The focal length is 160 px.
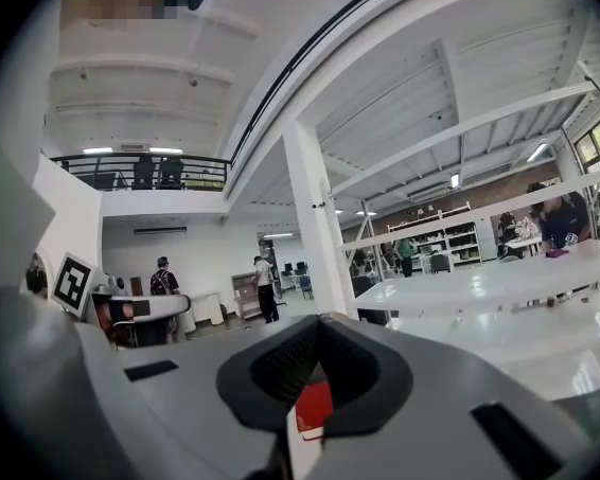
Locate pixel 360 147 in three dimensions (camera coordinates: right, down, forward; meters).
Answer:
(0.932, -1.456, 2.188)

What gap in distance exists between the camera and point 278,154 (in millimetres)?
1779

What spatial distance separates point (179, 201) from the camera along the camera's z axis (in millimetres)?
2809

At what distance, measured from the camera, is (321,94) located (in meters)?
1.026

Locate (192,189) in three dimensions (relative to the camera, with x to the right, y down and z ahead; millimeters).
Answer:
(-2494, -1152, 3289)

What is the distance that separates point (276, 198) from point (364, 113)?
2.632 m

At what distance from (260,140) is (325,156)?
1.024 m

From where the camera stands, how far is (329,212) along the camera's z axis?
1200 millimetres

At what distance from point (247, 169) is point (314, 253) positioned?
5.779ft

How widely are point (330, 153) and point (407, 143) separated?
1355 millimetres

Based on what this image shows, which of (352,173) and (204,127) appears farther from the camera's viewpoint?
(204,127)

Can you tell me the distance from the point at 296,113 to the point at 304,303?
16.520 feet

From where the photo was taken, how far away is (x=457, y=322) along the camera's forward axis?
0.851 meters

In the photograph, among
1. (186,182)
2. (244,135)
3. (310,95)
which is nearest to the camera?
(310,95)

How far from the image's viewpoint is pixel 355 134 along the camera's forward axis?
186.9cm

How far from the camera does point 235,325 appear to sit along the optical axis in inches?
131.04

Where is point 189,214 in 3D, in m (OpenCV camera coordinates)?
(-2.260, -0.506, 2.948)

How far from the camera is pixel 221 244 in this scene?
4287 millimetres

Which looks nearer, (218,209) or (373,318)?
(373,318)

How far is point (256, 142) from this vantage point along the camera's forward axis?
1843 mm

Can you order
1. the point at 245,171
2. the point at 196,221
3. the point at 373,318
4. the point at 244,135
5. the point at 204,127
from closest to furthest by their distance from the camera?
the point at 373,318 → the point at 245,171 → the point at 244,135 → the point at 196,221 → the point at 204,127

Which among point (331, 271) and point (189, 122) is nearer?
point (331, 271)

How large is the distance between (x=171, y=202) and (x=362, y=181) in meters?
3.442
